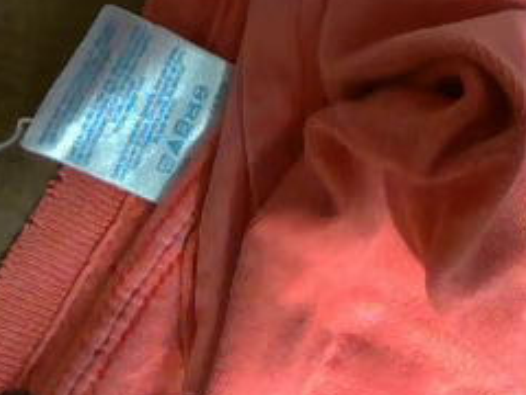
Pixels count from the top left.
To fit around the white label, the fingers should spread three centimetres.
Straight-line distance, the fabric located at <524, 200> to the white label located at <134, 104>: eight centimetres.
